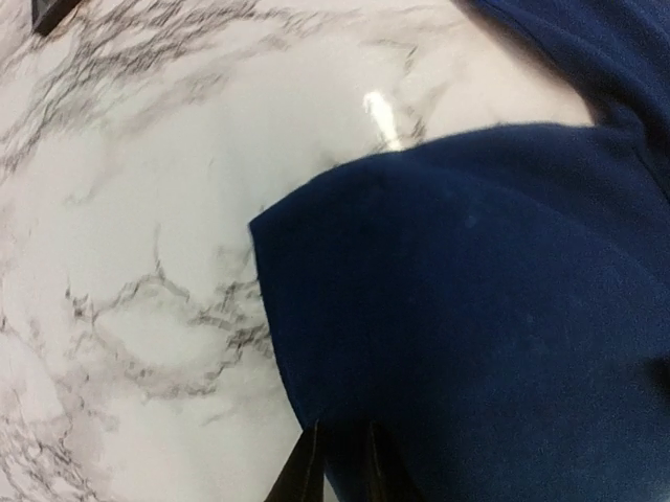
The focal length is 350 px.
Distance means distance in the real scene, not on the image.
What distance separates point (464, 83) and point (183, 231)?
3.91 inches

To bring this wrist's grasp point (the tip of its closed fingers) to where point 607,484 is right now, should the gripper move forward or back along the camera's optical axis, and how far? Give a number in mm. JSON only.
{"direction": "back", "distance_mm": 17}

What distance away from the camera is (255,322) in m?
0.10

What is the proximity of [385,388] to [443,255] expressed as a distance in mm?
41

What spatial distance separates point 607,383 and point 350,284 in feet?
0.29

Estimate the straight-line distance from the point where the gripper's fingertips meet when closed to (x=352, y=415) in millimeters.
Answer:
8

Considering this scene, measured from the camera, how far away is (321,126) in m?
0.10

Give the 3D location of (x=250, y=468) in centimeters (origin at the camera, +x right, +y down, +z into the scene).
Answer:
(-3.0, 6.9, 10.0)

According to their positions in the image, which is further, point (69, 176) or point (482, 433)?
point (69, 176)

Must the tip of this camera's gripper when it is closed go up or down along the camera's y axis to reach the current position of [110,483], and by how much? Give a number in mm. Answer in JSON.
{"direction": "down", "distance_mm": 46}

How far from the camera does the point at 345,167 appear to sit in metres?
0.10

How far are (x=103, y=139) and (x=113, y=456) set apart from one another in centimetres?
12.9

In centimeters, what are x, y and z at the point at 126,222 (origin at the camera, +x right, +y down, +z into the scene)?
(-7.7, -1.3, 10.9)

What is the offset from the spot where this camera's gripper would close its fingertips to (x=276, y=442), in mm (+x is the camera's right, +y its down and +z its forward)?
(-21, 5, 6)

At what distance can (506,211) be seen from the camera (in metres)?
0.09

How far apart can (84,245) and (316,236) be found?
0.09 metres

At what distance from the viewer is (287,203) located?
10.1 cm

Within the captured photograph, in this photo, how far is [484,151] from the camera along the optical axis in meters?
0.09

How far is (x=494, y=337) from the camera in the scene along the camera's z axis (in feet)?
0.29

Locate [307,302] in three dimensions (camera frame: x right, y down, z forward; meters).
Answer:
(-0.010, 0.013, 0.101)

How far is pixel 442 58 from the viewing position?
0.10 meters

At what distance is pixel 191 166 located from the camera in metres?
0.11

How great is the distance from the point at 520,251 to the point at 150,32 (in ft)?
0.53
